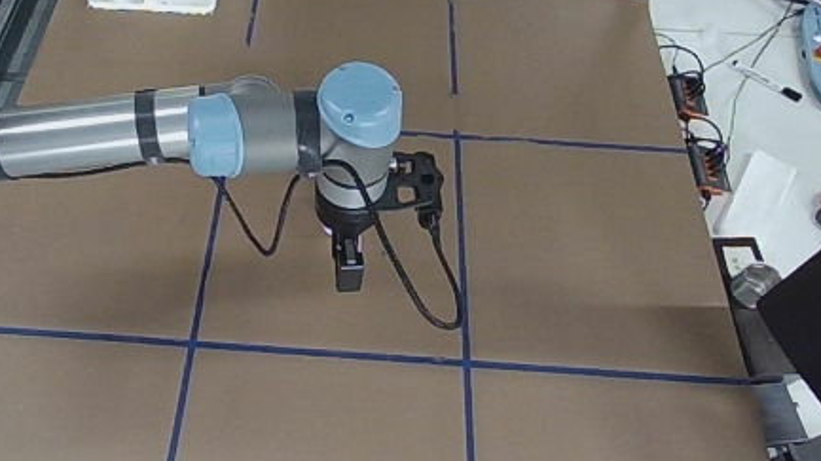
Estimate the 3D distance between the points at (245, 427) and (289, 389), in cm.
7.7
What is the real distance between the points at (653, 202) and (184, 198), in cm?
77.7
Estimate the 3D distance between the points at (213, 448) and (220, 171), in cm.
49.6
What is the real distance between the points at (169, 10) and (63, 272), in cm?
57.6
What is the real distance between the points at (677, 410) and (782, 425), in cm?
19.2
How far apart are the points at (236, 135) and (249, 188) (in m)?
0.573
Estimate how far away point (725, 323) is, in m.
1.042
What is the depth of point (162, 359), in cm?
101.3
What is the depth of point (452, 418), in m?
0.965
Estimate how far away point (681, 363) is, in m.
1.008
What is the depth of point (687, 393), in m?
0.984
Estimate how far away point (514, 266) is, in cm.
109.8
